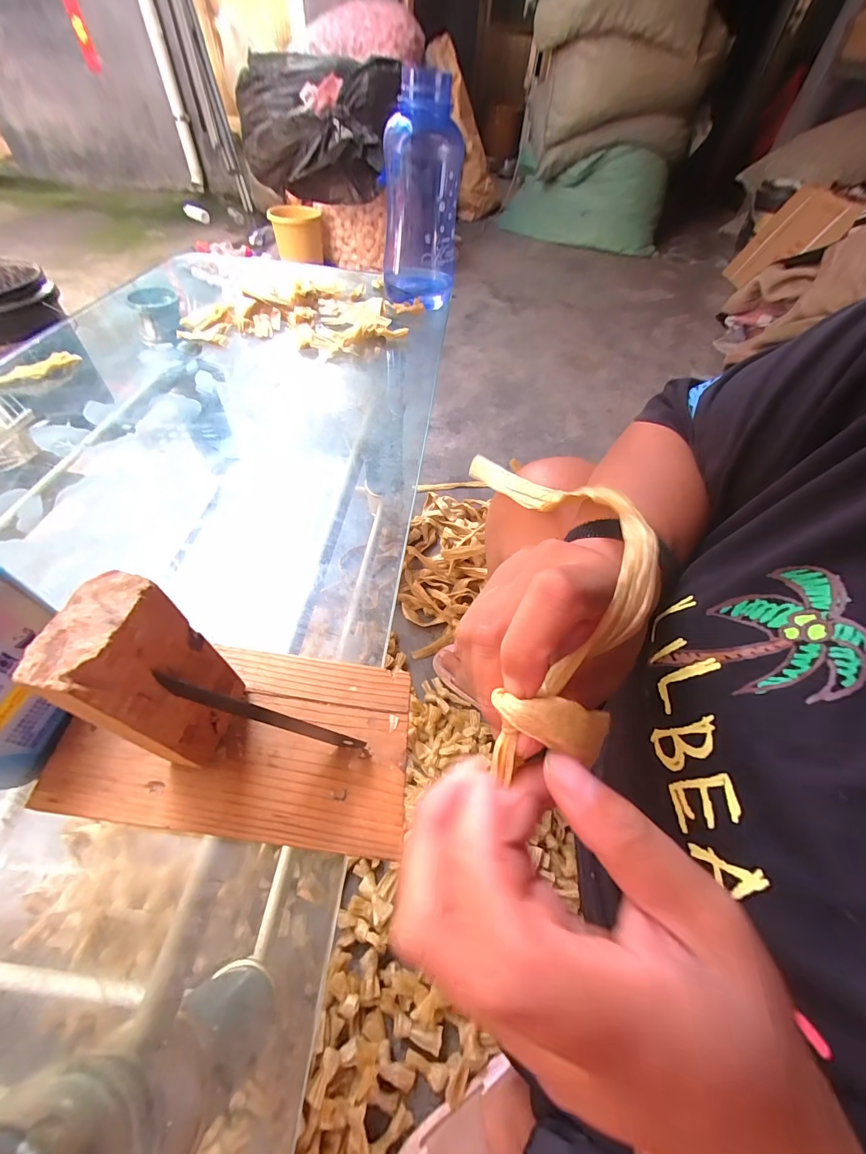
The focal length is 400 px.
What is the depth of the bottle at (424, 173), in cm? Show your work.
Edges: (427, 67), (427, 309)
True size ≈ 32.2 cm
Size in the image = 309 − 67 = 242 px
Distance = focal length × true size ÷ size in the image = 400 × 32.2 ÷ 242 = 53.2 cm
